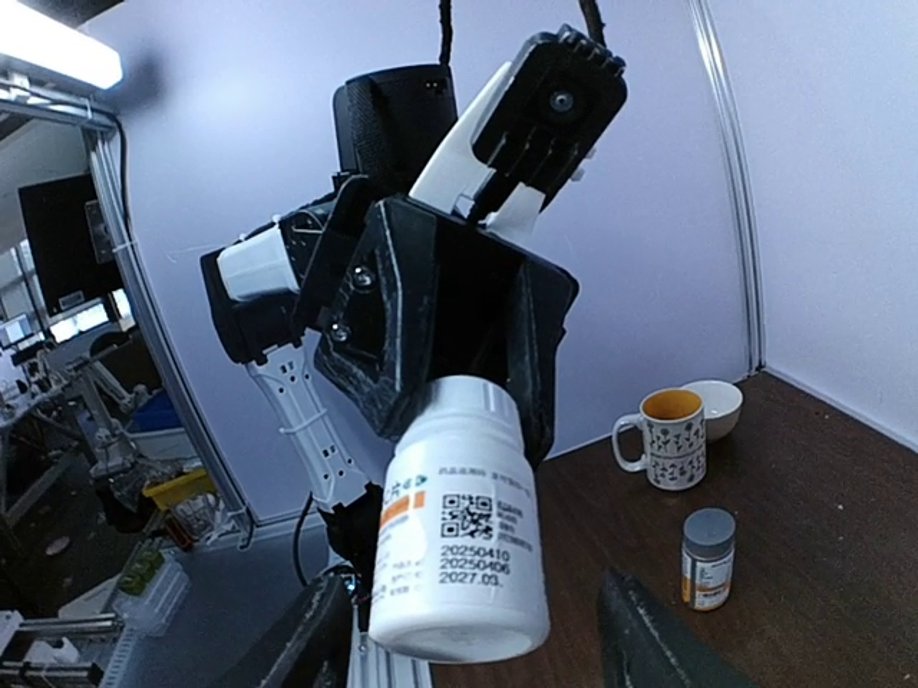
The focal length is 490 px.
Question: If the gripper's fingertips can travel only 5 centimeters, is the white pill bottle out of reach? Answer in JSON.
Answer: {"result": false}

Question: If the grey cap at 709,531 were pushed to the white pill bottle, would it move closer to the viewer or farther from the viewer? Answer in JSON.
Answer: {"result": "closer"}

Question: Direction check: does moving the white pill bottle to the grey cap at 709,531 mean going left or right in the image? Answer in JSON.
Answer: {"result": "right"}

